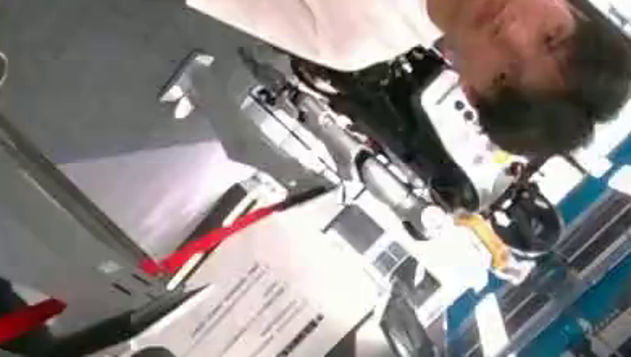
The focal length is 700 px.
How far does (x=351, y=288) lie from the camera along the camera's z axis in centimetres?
780.9

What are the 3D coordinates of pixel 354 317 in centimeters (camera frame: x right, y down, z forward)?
(41.6, 155.7, 778.0)

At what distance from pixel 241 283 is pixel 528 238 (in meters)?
5.87

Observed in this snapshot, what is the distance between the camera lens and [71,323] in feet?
4.63

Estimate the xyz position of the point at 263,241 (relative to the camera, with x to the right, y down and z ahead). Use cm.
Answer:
(-60.0, 72.2, 788.3)

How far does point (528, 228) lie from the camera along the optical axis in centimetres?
226.1

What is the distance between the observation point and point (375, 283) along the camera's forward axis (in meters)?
7.78

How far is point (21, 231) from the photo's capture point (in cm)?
141.7

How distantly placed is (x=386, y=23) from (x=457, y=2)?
12.0 centimetres

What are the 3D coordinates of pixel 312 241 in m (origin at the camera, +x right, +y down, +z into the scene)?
(-0.054, 0.718, 7.867)

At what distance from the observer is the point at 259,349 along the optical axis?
778.9cm

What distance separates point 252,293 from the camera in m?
7.84

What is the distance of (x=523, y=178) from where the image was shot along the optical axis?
2269 millimetres

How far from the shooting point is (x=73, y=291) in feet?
4.61

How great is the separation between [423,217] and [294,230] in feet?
19.21
